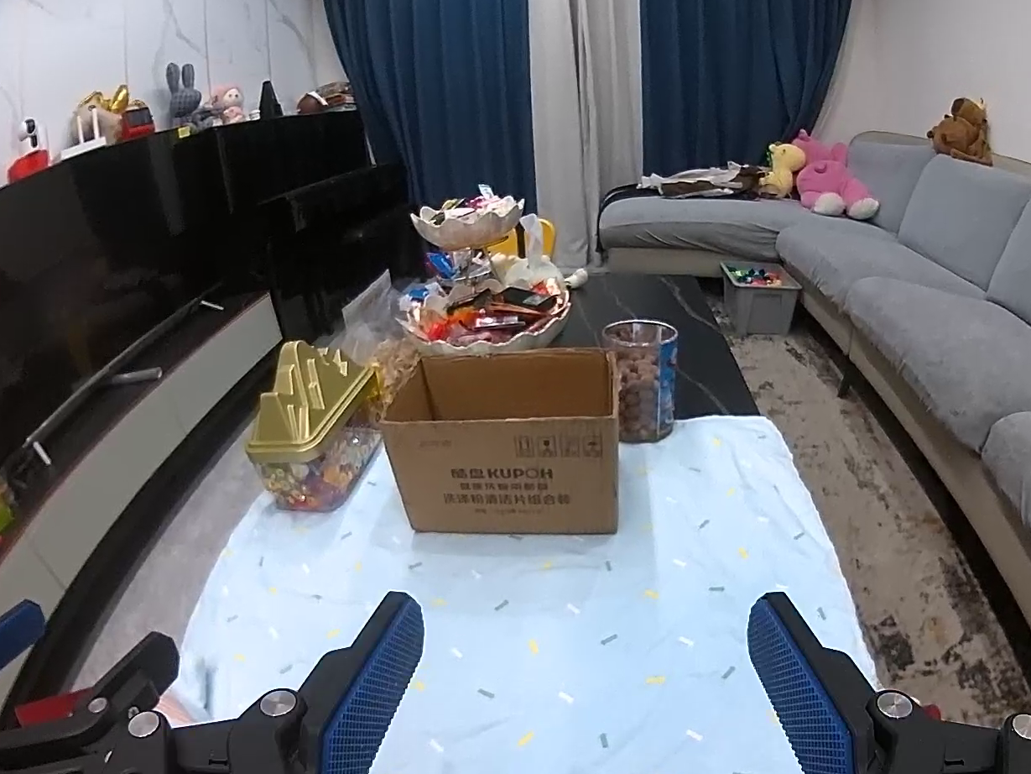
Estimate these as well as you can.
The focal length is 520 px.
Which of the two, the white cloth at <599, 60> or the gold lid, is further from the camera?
the white cloth

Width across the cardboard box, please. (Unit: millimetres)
228 mm

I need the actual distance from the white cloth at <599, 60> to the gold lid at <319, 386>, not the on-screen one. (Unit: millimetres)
2564 mm

